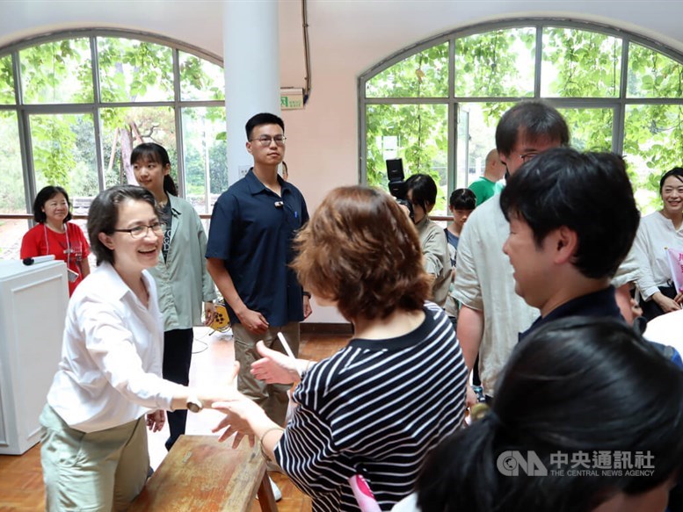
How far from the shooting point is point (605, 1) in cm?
473

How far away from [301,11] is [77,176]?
3.10 metres

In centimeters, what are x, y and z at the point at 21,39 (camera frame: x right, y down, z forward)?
(-332, -225, 562)

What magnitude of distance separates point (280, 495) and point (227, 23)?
2.90 meters

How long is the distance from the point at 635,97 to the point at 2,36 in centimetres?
626

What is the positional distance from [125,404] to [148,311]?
11.1 inches

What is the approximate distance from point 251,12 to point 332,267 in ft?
10.0

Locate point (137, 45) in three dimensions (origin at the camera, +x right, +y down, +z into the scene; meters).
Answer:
(-2.07, -2.14, 5.48)

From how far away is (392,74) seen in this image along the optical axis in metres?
5.20

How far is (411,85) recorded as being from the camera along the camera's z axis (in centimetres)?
524

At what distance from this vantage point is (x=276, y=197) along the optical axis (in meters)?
2.48

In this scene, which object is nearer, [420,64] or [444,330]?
[444,330]

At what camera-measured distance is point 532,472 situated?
1.71 feet

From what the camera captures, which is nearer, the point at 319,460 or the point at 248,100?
the point at 319,460

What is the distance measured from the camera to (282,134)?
8.22 feet

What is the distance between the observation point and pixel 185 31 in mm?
4993

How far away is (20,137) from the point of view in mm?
5926

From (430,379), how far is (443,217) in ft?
13.1

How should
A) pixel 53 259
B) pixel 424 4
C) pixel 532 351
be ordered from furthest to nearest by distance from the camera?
pixel 424 4, pixel 53 259, pixel 532 351

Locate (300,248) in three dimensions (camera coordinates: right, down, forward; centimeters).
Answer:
(-9, -1, 112)

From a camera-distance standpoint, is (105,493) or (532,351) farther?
(105,493)

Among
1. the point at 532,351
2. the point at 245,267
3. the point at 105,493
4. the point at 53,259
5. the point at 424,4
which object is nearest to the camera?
the point at 532,351

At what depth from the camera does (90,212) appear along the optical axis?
1.68 m
